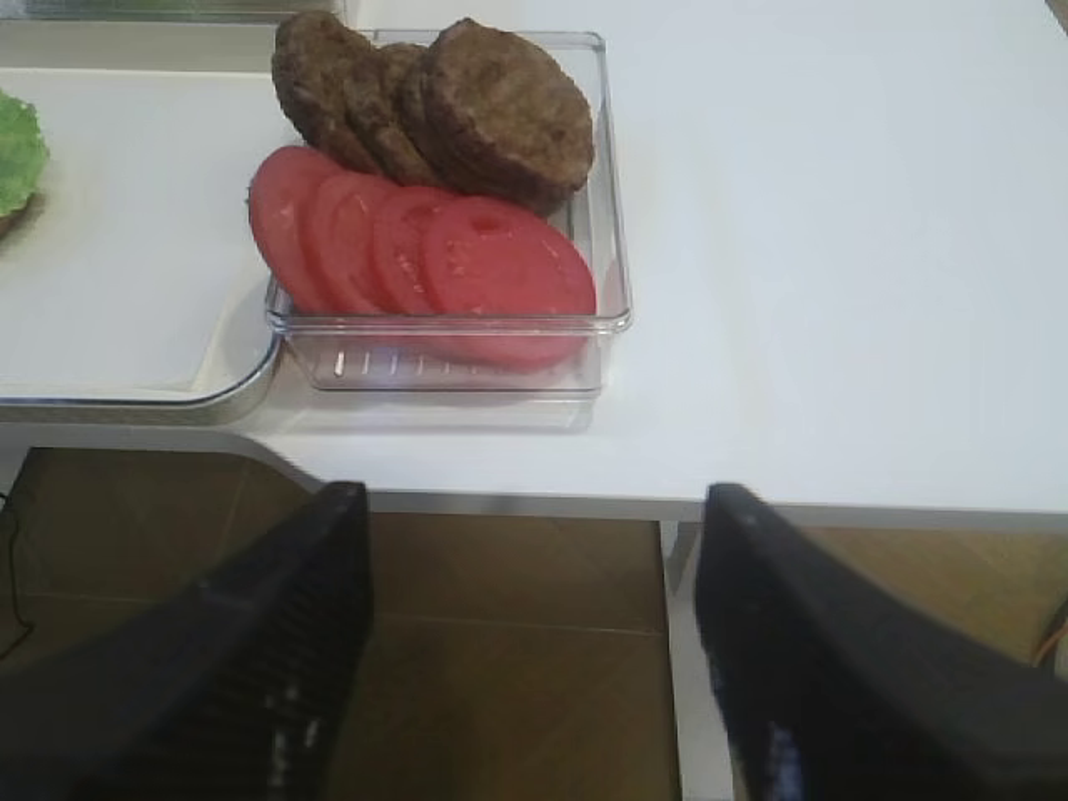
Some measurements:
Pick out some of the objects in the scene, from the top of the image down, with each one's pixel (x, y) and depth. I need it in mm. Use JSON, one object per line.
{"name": "brown burger patty", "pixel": [314, 57], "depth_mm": 351}
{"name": "brown burger patty", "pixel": [501, 102], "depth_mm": 365}
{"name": "brown burger patty", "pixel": [369, 109], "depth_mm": 349}
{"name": "green lettuce leaf", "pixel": [24, 152], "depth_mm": 373}
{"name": "brown burger patty", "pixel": [458, 174], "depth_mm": 353}
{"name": "red tomato slice", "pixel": [284, 184], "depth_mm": 312}
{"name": "red tomato slice", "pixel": [401, 226], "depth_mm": 330}
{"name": "red tomato slice", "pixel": [337, 229], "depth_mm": 317}
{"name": "red tomato slice", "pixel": [483, 256], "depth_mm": 336}
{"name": "white tray", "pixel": [136, 279], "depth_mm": 360}
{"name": "clear plastic container", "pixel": [347, 352], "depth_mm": 314}

